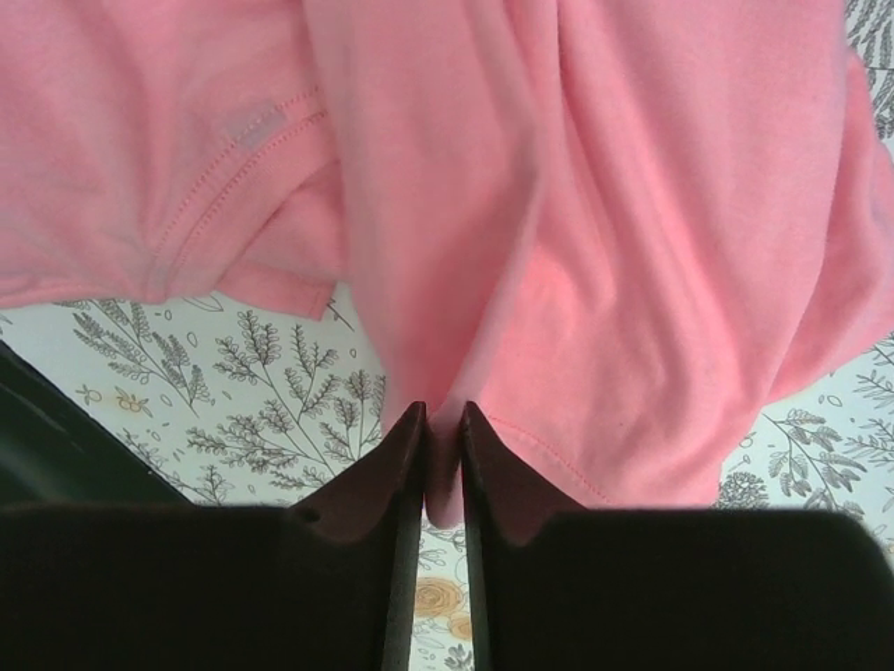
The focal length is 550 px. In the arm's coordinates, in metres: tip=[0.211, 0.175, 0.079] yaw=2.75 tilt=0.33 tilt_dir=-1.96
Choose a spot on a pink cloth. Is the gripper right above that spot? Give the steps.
Pink cloth: at (604, 220)
Spot straight below the gripper: (442, 412)
Error right in the picture: about 0.050 m
Error up in the picture: about 0.037 m
Picture right, in the arm's axes = (cos(yaw), sin(yaw)) = (cos(2.75), sin(2.75)) = (-0.924, 0.382)
Picture up, in the arm's axes = (-sin(yaw), cos(yaw)) = (-0.382, -0.924)
Move = error right * picture right + error up * picture up = 0.050 * (-0.924, 0.382) + 0.037 * (-0.382, -0.924) = (-0.060, -0.015) m
Target = tip + move = (0.211, 0.175) + (-0.060, -0.015) = (0.151, 0.160) m
Distance to move = sqrt((-0.060)^2 + (-0.015)^2) = 0.062 m
Lined up (within 0.02 m)? 0.062 >= 0.02, so no
